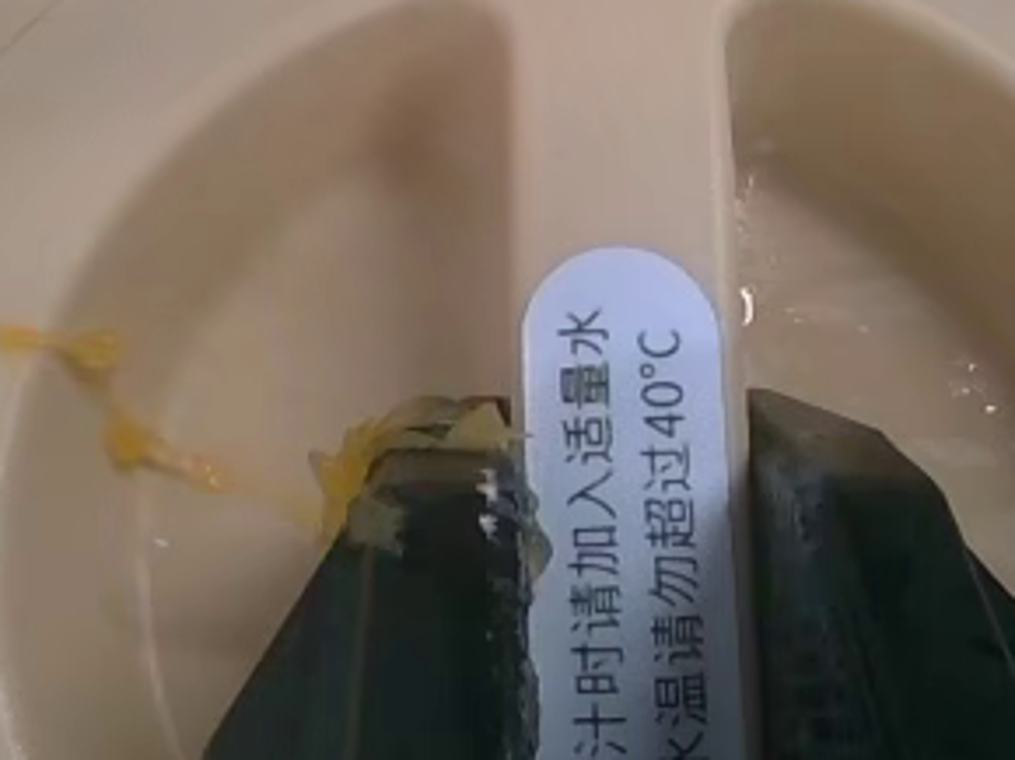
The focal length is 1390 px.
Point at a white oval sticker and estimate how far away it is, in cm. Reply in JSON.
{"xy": [638, 660], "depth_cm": 8.5}
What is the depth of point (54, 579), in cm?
10.1
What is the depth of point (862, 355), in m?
0.117
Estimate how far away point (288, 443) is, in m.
0.114
